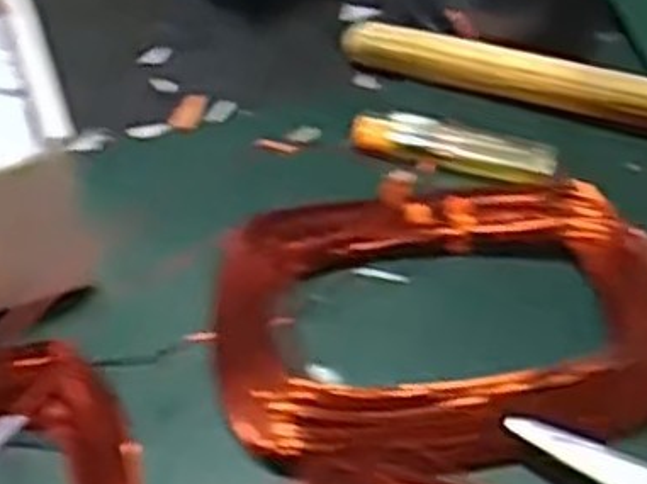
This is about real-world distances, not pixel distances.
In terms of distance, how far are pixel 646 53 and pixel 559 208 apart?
13.5 cm

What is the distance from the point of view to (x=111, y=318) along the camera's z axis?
1.485 feet

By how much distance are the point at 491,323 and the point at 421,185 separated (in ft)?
0.218

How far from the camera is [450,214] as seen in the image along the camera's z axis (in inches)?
18.49

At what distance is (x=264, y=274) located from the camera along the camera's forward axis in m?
0.450

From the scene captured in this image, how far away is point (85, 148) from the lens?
0.509 m

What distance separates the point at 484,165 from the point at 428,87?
6.3cm

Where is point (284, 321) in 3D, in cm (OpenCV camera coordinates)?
(-1.5, 3.1, 44.2)

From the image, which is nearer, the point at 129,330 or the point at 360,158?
the point at 129,330

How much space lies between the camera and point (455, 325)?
0.460m

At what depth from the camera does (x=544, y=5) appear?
1.774 ft

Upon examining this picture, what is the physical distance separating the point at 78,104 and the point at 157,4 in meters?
0.079

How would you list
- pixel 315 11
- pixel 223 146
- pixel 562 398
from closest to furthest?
pixel 562 398
pixel 223 146
pixel 315 11

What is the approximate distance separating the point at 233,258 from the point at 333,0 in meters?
0.186

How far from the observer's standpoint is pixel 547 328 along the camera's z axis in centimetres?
45.6

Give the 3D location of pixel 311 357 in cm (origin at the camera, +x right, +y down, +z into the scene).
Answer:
(-0.4, 4.4, 43.9)

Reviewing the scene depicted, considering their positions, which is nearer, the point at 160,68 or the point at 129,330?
the point at 129,330

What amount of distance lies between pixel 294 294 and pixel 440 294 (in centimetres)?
6.2

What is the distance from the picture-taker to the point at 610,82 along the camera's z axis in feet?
1.684

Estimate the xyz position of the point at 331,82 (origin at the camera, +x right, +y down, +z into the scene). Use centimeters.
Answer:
(0.4, -7.7, 54.2)

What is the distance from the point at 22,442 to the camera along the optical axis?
1.328ft

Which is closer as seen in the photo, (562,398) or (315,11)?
(562,398)

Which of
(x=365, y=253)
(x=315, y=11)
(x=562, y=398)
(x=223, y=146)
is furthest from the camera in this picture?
(x=315, y=11)
